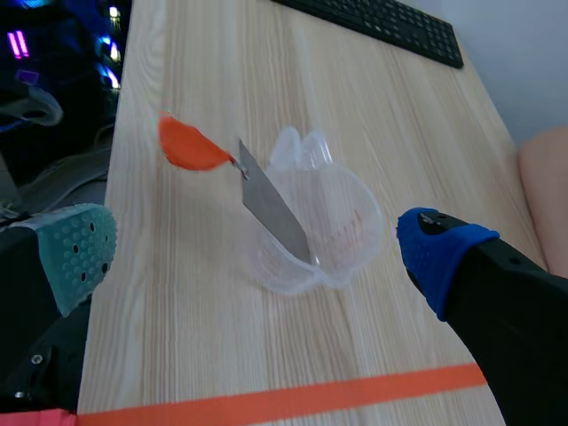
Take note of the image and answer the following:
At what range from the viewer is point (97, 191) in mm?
1017

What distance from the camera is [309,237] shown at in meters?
0.327

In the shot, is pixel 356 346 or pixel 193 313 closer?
pixel 193 313

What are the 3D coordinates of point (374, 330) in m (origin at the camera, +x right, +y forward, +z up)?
(0.075, 0.307, -0.106)

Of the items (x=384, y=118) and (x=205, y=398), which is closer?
(x=205, y=398)

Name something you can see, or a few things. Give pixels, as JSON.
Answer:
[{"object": "clear cup", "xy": [342, 240]}, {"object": "metal blade", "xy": [273, 212]}]

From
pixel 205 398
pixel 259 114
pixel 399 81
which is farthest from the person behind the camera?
pixel 399 81

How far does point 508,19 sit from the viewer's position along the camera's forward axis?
2.119 ft

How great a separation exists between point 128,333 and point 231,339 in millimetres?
72

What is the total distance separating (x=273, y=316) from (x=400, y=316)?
127mm

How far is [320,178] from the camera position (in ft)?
0.901

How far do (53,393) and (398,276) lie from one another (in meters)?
0.291

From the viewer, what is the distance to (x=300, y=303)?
29.3 cm

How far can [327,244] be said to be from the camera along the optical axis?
312mm

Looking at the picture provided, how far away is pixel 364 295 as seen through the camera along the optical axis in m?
0.321

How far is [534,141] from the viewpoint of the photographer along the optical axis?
1.719ft

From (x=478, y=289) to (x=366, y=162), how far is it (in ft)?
1.122

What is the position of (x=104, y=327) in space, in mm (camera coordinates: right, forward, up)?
(-124, 231, -78)
